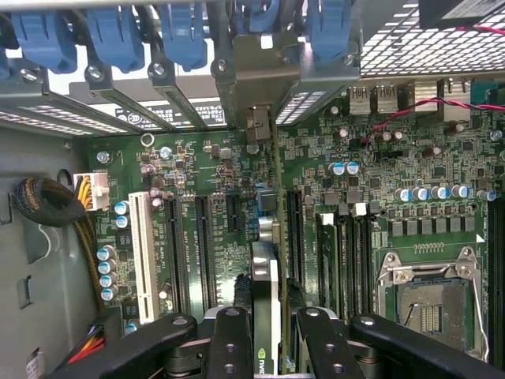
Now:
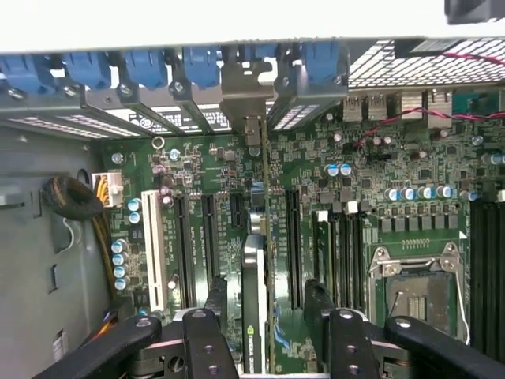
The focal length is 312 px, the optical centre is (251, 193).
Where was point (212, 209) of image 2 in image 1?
[207, 212]
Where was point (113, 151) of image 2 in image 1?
[98, 150]
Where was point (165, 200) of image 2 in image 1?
[155, 203]
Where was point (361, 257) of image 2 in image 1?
[370, 263]
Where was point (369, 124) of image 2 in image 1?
[378, 118]
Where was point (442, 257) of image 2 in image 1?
[458, 262]
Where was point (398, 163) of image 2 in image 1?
[410, 160]
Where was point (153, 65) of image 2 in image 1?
[125, 41]
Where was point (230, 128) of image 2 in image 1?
[225, 123]
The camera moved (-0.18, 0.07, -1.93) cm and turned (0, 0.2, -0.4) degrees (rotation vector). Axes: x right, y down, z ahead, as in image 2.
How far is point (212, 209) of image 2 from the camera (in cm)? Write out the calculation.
Same point in image 1: (207, 212)
Lens distortion: small
Corrected for the turn = (207, 212) rotated by (0, -0.2, 0.4) degrees = (206, 212)
Disparity in x = 206 - 212 = -6 px, too small to triangulate
Depth by eye ≈ 22.9 cm
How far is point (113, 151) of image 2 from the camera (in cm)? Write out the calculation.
Same point in image 1: (98, 150)
Lens distortion: small
Corrected for the turn = (98, 150) rotated by (0, -0.2, 0.4) degrees = (97, 149)
Disparity in x = 97 - 113 = -16 px
Pixels from centre = 97 - 251 = -154 px
Depth = (focal length · move right - pixels from centre · move ahead) / disparity = (312 · (-0.18) - (-154) · (-1.93)) / (-16) = (-56.16 - 297.22) / (-16) = -353.38 / (-16) = 22.1 cm
